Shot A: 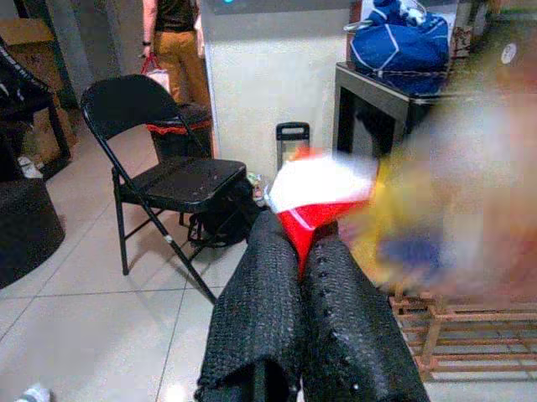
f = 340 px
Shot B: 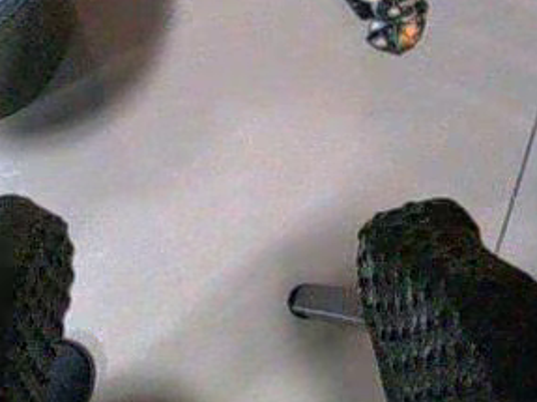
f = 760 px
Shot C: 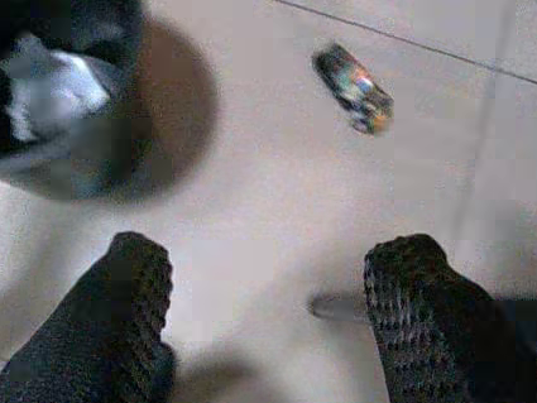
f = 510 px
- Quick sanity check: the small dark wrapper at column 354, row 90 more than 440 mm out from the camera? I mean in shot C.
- Yes
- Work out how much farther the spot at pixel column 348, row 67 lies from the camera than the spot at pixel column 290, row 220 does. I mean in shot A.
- Something like 1120 mm.
